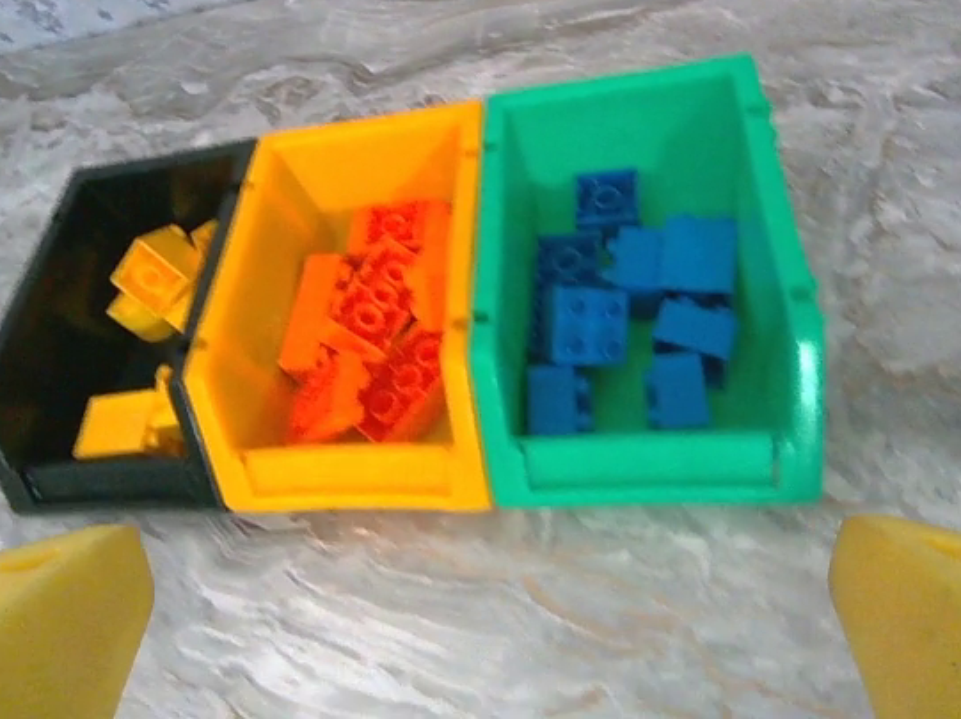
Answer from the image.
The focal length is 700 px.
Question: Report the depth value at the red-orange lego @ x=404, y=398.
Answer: 32 cm

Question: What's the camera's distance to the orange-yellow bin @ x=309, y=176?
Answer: 36 cm

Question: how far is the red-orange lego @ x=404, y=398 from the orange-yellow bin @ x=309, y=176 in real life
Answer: 13 cm

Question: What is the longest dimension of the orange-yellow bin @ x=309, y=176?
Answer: 18 cm

